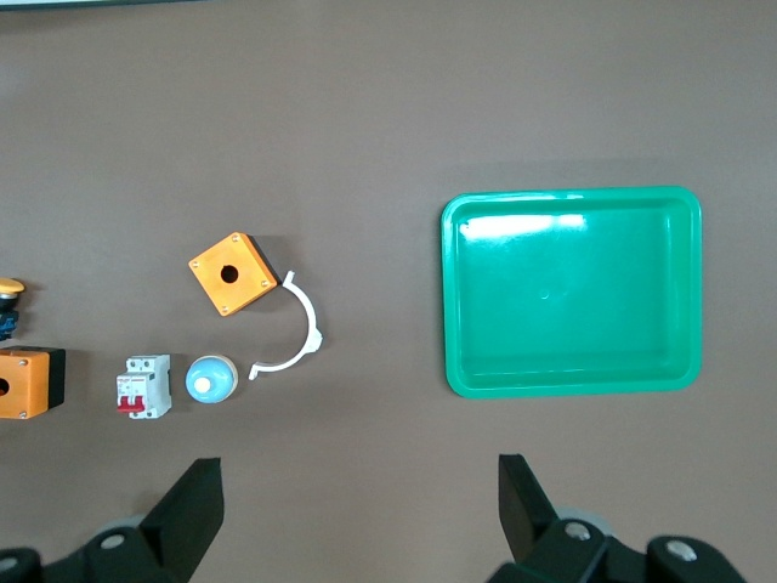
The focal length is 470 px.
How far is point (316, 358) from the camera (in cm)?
63.3
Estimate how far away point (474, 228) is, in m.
0.62
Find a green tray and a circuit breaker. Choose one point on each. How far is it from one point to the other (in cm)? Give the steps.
Green tray: at (573, 286), depth: about 62.7 cm
Circuit breaker: at (143, 397), depth: about 56.9 cm
Gap in the image plane: about 56.3 cm
Depth gap = 62.7 - 56.9 = 5.8 cm
Straight-line distance = sqrt(gap in the image plane^2 + depth gap^2) = sqrt(56.3^2 + 5.8^2) = 56.6 cm
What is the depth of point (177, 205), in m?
0.62
